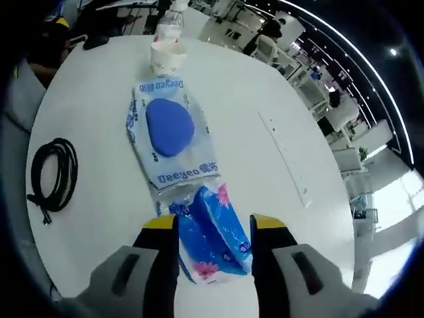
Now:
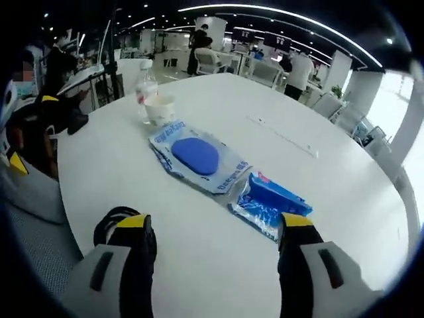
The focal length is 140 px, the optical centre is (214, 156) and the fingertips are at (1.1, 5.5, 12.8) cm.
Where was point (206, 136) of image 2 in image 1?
[195, 109]
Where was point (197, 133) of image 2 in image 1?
[188, 101]
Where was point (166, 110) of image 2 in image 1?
[168, 61]
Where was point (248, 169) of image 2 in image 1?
[211, 176]
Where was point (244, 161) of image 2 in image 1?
[215, 163]
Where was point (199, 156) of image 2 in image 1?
[169, 127]
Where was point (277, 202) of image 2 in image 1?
[215, 238]
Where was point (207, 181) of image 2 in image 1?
[153, 162]
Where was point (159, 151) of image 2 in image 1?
[135, 100]
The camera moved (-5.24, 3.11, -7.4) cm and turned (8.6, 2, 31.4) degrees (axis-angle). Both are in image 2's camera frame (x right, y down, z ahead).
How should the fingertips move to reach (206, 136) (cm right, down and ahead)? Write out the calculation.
In image 1: (195, 109)
Lens distortion: small
With the camera's turn undone = (195, 109) rotated by (-8.6, -2, -31.4) degrees = (175, 148)
Shift in x = 175 − 206 = -31 px
Pixels from centre = 175 − 214 = -39 px
Depth = (focal length × move right − pixels from centre × move ahead) ÷ shift = (140 × (-5.24) − (-39) × (-7.4)) ÷ (-31) = (-733.6 − 288.6) ÷ (-31) = -1022.2 ÷ (-31) = 33.0 cm
Right of the camera = (x − centre x) × depth ÷ focal length = (206 − 214) × 33.0 ÷ 140 = -1.9 cm
Down from the camera = (y − centre y) × depth ÷ focal length = (136 − 156) × 33.0 ÷ 140 = -4.7 cm
From the fingertips = (right, down, depth) − fingertips = (-1.9, -4.7, 33.0) − (1.1, 5.5, 12.8) = (-3.0, -10.2, 20.2) cm
Between the fingers? no
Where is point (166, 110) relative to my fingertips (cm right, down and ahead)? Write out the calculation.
In image 1: (168, 61)
Lens distortion: too large to triangulate
Depth ≈ 29.5 cm
Right of the camera ≈ -10.9 cm
Down from the camera ≈ -10.3 cm
From the fingertips = (right, down, depth) − fingertips = (-10.9, -10.3, 29.5) − (1.1, 5.5, 12.8) = (-12.0, -15.8, 16.7) cm
Between the fingers? no
